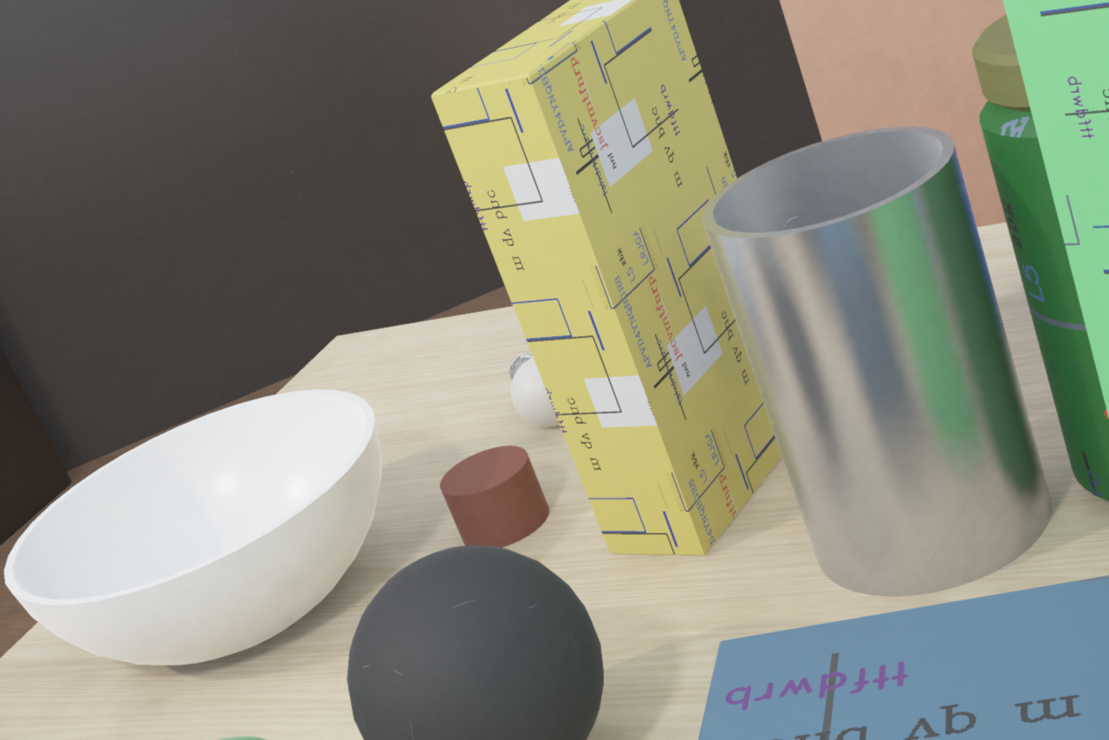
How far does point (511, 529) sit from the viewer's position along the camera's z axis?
577 mm

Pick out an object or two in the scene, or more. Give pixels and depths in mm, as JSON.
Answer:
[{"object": "mug", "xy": [882, 360], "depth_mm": 438}, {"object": "bowl", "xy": [199, 519], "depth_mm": 644}]

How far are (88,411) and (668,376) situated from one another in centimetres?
337.8

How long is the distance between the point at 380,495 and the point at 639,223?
7.72 inches

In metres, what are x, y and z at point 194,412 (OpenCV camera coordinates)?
(-0.799, 0.093, 3.778)

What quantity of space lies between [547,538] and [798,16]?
146.1 centimetres

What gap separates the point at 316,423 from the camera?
2.080 ft

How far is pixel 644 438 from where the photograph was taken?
0.514 metres

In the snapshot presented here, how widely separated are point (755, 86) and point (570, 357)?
3.421m

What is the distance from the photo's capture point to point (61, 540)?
615 mm

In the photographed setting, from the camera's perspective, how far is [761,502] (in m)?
0.545

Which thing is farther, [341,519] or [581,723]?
[341,519]

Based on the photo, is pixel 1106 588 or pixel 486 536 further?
pixel 486 536

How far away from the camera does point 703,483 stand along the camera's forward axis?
52.7 cm

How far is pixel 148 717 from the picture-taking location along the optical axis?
0.558m

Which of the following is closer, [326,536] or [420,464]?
[326,536]

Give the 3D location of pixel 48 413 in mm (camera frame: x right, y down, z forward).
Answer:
(-1100, 95, 3705)

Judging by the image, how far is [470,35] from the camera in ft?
12.020
